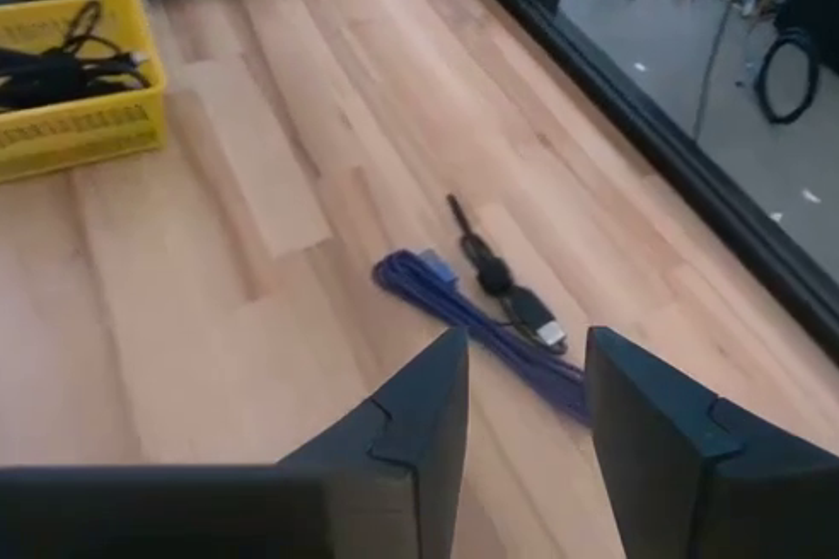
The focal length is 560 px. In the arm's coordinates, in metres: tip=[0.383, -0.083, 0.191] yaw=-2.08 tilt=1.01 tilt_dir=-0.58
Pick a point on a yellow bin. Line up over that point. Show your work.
Yellow bin: at (16, 144)
Where the gripper would land: (450, 539)
Gap right in the picture ≈ -0.274 m
Gap up in the picture ≈ 0.199 m
Picture right, in the arm's axes = (cos(yaw), sin(yaw)) = (cos(-2.08), sin(-2.08)) = (-0.487, -0.873)
Picture up, in the arm's axes = (-sin(yaw), cos(yaw)) = (0.873, -0.487)
Move = gap right · picture right + gap up · picture up = -0.274 · (-0.487, -0.873) + 0.199 · (0.873, -0.487) = (0.307, 0.142) m
Target = tip + move = (0.383, -0.083) + (0.307, 0.142) = (0.690, 0.059) m
Length of the move = √(0.307² + 0.142²) = 0.338 m
Already lined up (within 0.02 m)? 0.338 ≥ 0.02, so no
